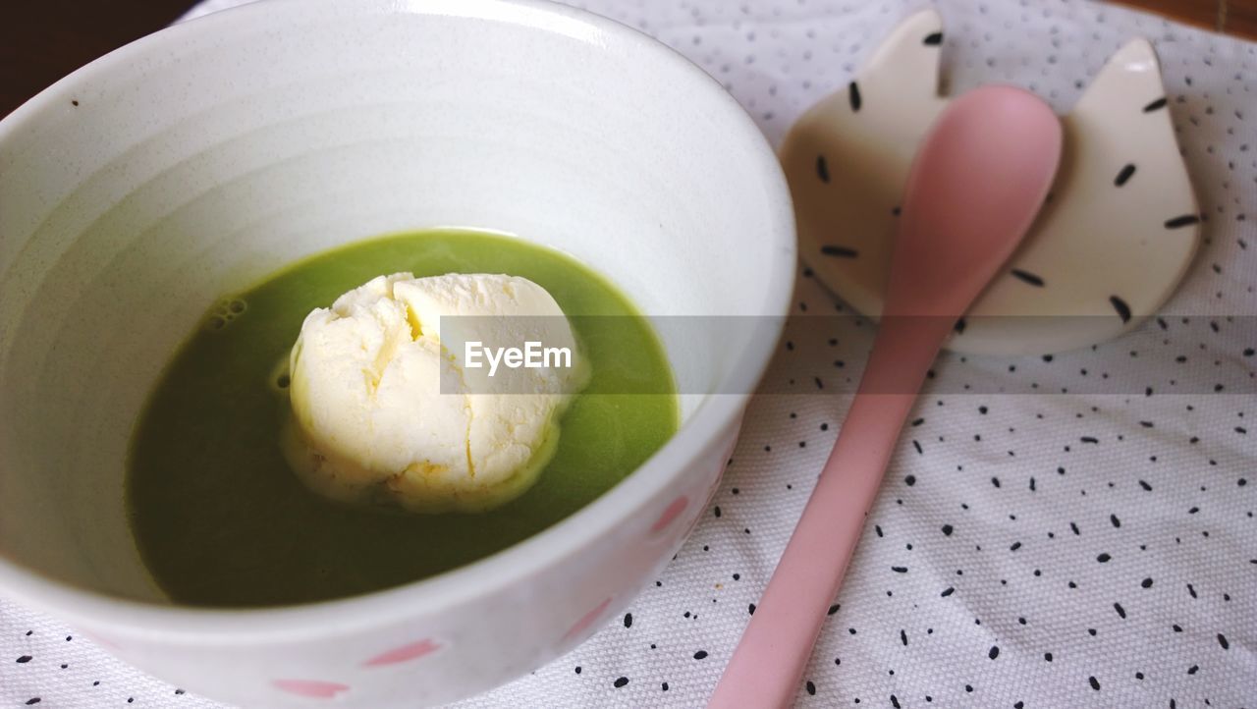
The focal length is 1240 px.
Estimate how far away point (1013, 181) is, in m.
0.250
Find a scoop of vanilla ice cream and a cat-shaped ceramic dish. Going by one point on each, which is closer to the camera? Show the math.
Scoop of vanilla ice cream: at (429, 391), depth ≈ 20.0 cm
Cat-shaped ceramic dish: at (1073, 233), depth ≈ 25.0 cm
Comparison: 20.0 < 25.0
Closer: scoop of vanilla ice cream
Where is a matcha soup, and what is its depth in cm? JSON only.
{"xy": [326, 543], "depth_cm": 19.6}
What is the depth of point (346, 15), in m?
0.217
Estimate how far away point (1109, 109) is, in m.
0.261
